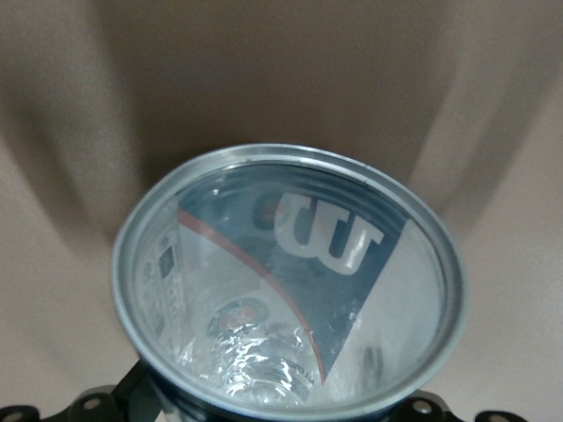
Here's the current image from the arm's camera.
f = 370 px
Measured against the claw, the can lies right.
